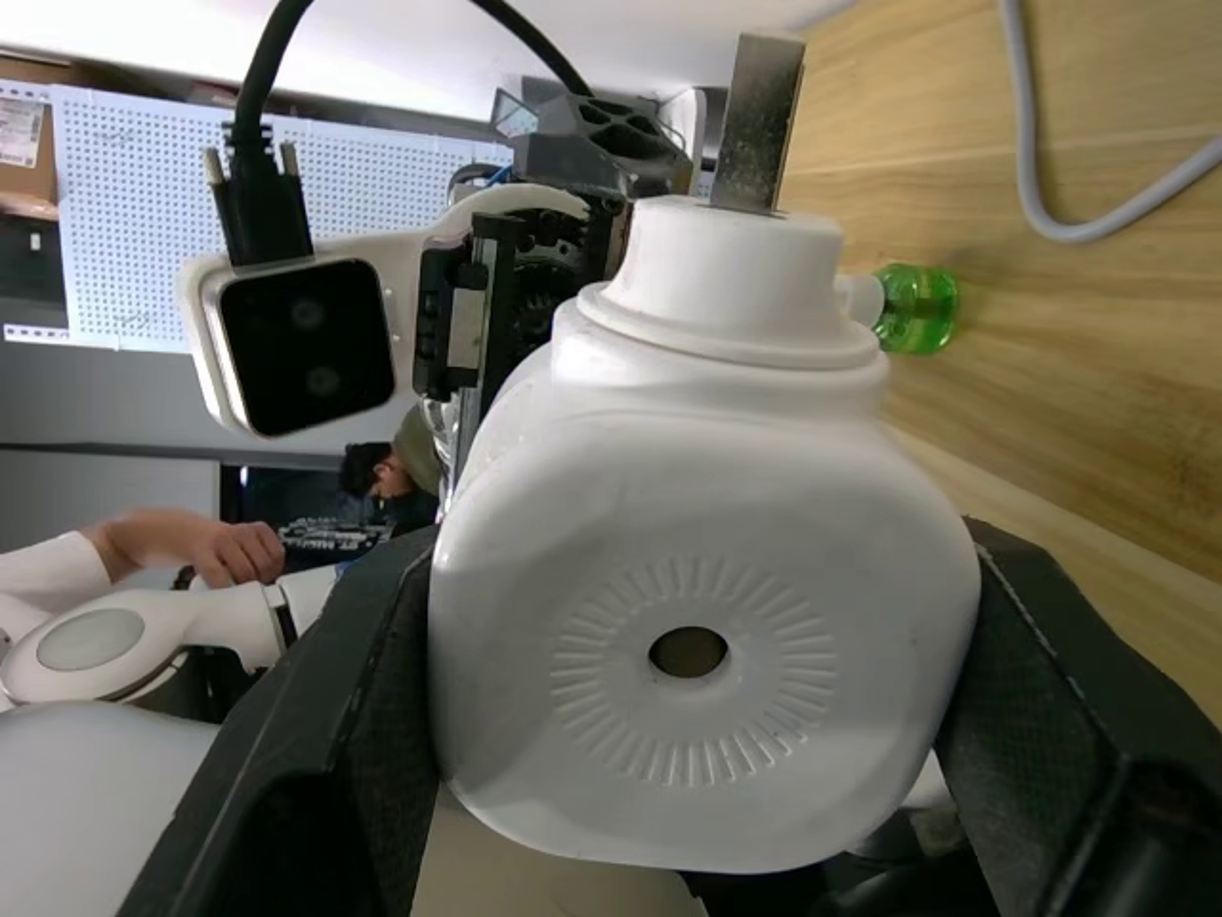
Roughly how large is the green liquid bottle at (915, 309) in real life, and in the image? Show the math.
Real size: about 4.3 cm
Opposite edges: (914, 352), (917, 266)
Size in the image = sqrt((917 - 914)^2 + (352 - 266)^2) = 86 px
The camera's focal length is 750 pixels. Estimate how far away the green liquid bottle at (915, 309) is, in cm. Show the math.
Distance from the camera = focal length * real size / size in the image = 750 * 4.3 / 86 = 37.5 cm
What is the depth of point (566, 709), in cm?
8.1
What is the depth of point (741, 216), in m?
0.071
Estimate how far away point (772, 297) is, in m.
0.071
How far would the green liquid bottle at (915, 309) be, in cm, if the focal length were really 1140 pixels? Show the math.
Distance from the camera = focal length * real size / size in the image = 1140 * 4.3 / 86 = 57.0 cm
